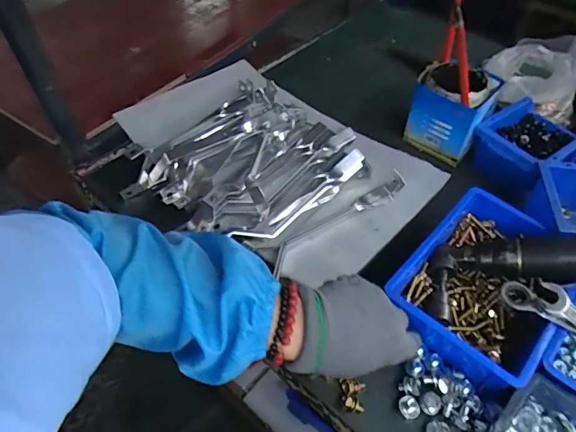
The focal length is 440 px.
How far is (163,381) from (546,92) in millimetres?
1107

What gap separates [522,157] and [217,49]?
39.16 inches

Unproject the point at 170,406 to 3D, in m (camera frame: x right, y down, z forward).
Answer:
(-0.305, 0.496, 1.139)

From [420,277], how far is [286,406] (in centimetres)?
45.7

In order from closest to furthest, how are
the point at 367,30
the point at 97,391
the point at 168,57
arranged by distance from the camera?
the point at 367,30
the point at 97,391
the point at 168,57

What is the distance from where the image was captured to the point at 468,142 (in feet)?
2.007

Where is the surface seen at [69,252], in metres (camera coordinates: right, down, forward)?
(-0.142, 0.024, 0.285)

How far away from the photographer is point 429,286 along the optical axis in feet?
1.565

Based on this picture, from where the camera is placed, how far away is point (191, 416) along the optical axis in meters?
1.124

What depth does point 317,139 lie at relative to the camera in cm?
62.8

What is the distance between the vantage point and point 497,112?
62.5 centimetres

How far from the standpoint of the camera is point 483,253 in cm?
46.7

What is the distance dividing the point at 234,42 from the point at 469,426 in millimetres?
1193

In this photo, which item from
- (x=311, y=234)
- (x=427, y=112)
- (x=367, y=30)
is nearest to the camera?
(x=311, y=234)

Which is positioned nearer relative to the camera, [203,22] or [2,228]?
[2,228]

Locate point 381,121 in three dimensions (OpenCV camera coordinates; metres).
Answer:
(0.183, -0.185, 0.855)

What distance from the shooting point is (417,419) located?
16.56 inches

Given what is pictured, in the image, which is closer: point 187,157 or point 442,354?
point 442,354

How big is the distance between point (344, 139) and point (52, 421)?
0.500m

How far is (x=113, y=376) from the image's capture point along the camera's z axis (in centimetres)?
118.6

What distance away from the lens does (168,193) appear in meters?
0.585

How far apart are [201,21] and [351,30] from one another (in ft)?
2.463

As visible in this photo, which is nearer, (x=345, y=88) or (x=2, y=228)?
(x=2, y=228)
